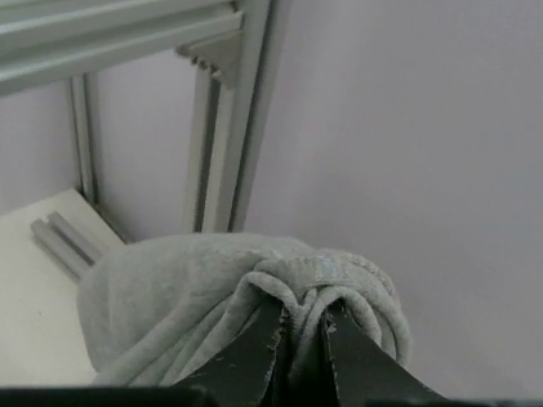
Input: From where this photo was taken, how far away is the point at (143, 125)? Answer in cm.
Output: 64.8
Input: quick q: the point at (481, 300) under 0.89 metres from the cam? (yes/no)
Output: yes
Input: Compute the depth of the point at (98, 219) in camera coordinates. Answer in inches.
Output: 31.9
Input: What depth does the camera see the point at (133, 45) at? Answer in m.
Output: 0.252
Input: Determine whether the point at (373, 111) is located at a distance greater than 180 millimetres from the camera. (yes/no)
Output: yes
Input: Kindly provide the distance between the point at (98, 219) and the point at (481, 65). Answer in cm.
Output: 65.7
